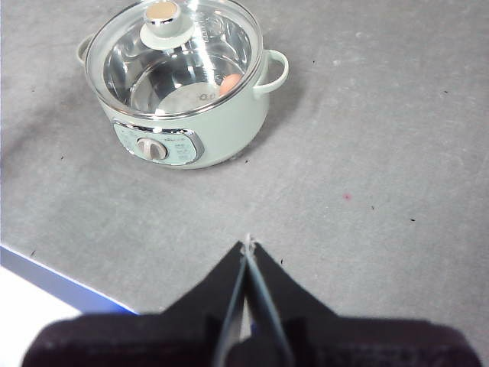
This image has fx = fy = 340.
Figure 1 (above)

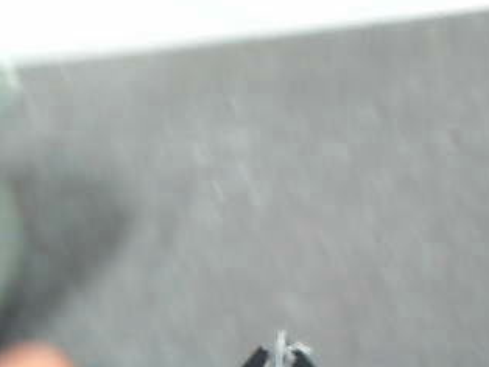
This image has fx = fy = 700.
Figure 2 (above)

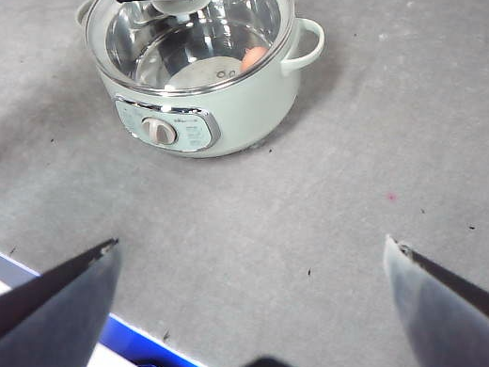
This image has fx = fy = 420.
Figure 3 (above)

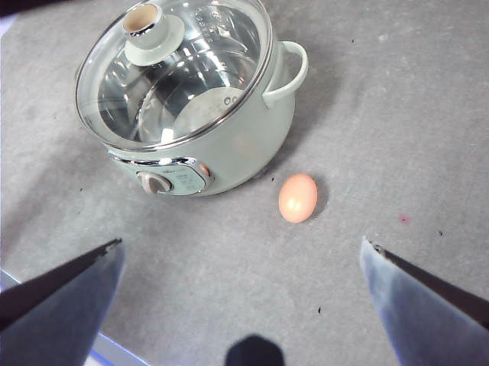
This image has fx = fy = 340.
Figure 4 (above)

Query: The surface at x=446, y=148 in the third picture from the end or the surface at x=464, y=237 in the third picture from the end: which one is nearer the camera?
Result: The surface at x=464, y=237 in the third picture from the end is nearer the lens.
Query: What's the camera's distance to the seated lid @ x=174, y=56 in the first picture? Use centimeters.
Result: Around 54.0 centimeters.
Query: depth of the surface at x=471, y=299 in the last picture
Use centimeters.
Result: Close to 9.1 centimeters.
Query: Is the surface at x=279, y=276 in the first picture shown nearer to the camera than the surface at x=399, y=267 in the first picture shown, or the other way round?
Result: I'd say the surface at x=279, y=276 in the first picture shown.
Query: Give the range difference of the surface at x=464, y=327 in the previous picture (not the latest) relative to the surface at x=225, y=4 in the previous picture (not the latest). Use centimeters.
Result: Just about -44.1 centimeters.
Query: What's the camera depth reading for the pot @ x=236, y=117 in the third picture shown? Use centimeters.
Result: Estimated at 46.2 centimeters.
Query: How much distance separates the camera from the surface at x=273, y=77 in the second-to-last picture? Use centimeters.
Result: 45.2 centimeters.
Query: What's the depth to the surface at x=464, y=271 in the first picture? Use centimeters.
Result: I'd say 42.2 centimeters.
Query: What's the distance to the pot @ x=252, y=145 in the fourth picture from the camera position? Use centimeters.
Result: That's 37.5 centimeters.
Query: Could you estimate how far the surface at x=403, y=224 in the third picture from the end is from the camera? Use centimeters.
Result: I'd say 39.7 centimeters.
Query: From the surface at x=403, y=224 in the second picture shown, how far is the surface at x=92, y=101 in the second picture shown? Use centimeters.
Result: About 36.9 centimeters apart.
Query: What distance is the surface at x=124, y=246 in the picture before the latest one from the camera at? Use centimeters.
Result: Approximately 49.7 centimeters.
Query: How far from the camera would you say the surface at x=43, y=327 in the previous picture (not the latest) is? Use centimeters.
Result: 9.1 centimeters from the camera.
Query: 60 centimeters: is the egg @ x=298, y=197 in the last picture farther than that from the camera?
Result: No
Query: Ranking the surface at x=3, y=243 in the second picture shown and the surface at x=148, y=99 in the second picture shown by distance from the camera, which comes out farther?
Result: The more distant is the surface at x=148, y=99 in the second picture shown.
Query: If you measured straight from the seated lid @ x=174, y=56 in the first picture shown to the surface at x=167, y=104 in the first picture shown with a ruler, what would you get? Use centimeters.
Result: About 7.6 centimeters.
